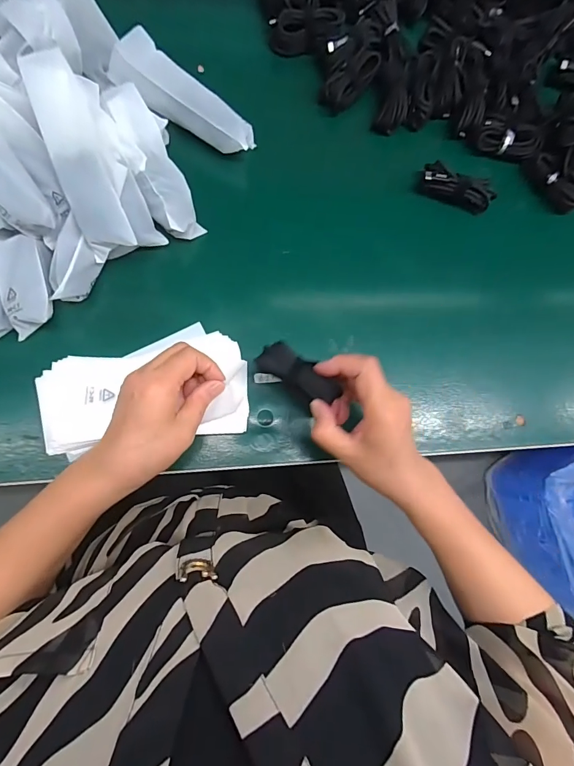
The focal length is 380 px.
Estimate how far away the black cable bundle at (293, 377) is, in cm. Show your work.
Endpoints: (263, 348), (338, 398)
True size ~ 7.6 cm
Size in pixels = sqrt((338 - 263)**2 + (398 - 348)**2) = 90 px
Distance from the camera = focal length * true size / size in pixels = 380 * 7.6 / 90 = 32.1 cm
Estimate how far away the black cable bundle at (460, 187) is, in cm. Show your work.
Endpoints: (418, 173), (491, 203)
True size ~ 8.5 cm
Size in pixels = sqrt((491 - 418)**2 + (203 - 173)**2) = 79 px
Distance from the camera = focal length * true size / size in pixels = 380 * 8.5 / 79 = 40.9 cm
